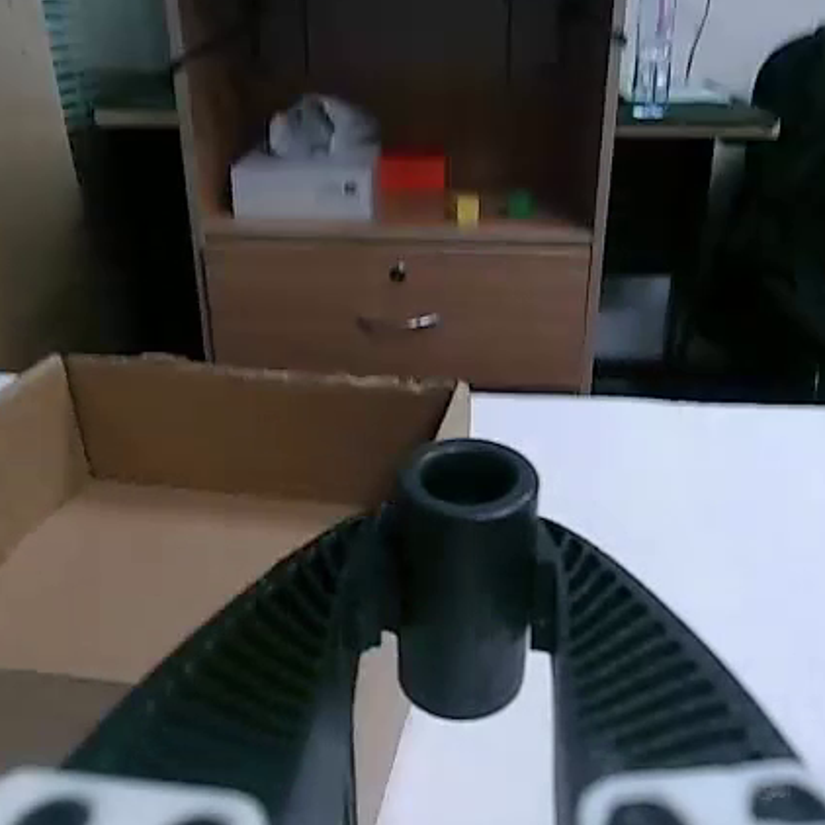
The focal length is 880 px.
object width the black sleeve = 2 centimeters
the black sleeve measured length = 4 centimeters
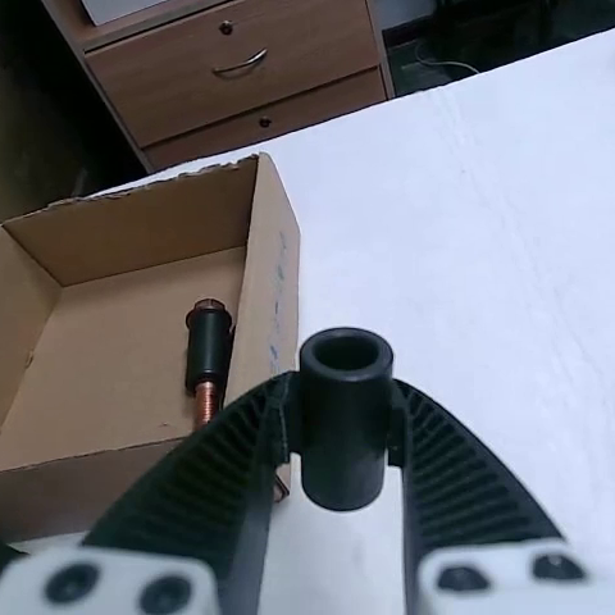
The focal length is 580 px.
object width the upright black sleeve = 2 centimeters
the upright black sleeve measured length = 4 centimeters
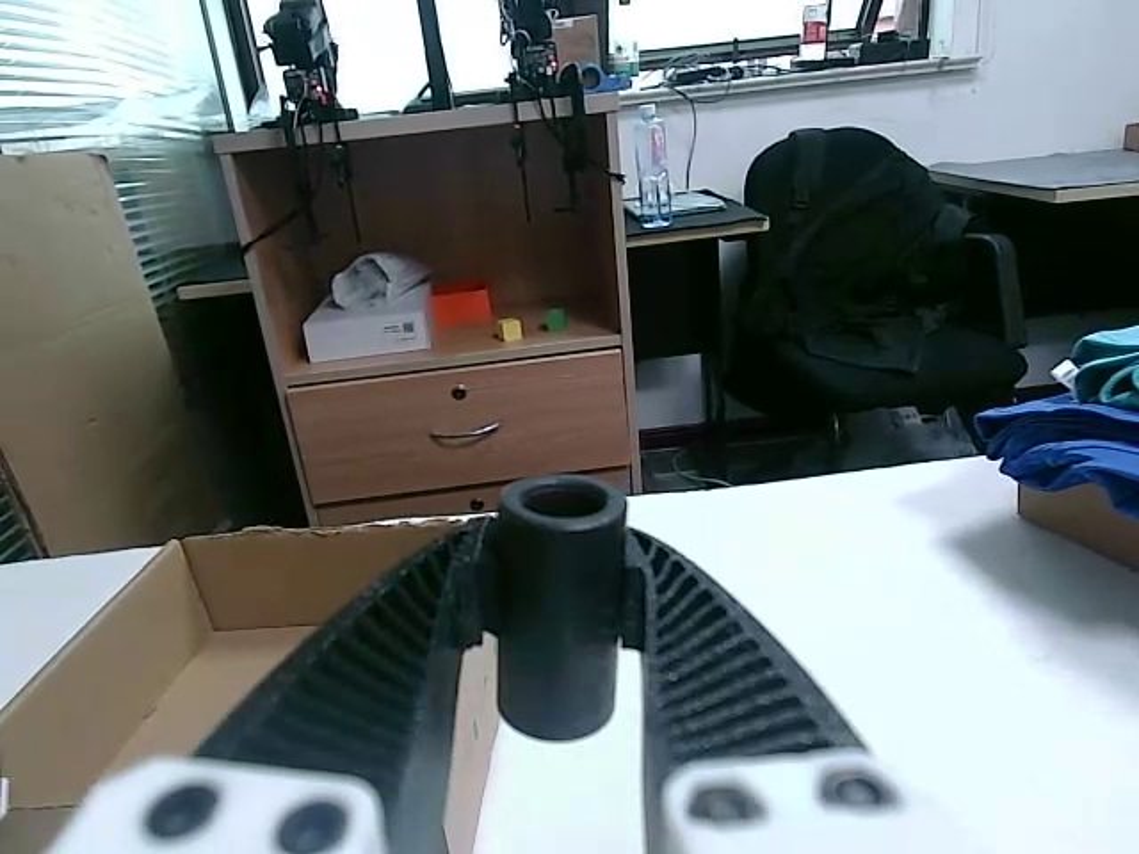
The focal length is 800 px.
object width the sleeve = 2 centimeters
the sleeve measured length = 4 centimeters
